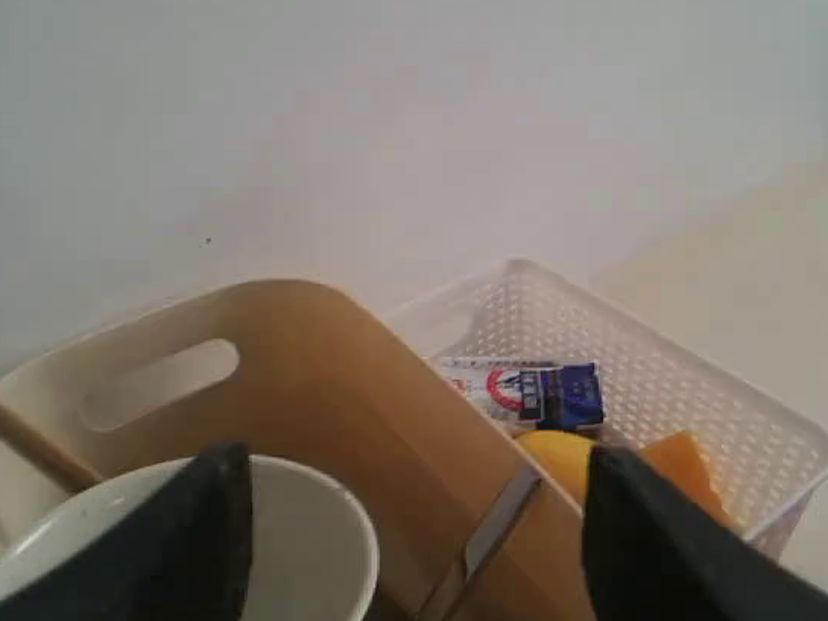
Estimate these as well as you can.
The lateral move that lines the hand up with the cream bin near x=160, y=380 is 12.8 cm left.
Depth aside, aligning with the silver knife near x=488, y=533 needs a move of 2.5 cm right and 10.6 cm down.
Along the tool axis, the white bowl near x=303, y=570 sits beyond the tool tip by 10.8 cm.
Horizontally, the wooden stick near x=8, y=424 is offset from the gripper to the left.
The gripper's remaining advance to be level with the blue-white carton near x=538, y=392 is 27.6 cm.
In the left-right direction, the blue-white carton near x=538, y=392 is displaced from the claw by 6.8 cm right.
To aim the arm at the white bowl near x=303, y=570, jog it 4.0 cm left and 10.6 cm down.
To be in line with the lemon near x=555, y=457, the fingertips should slide 6.8 cm right.
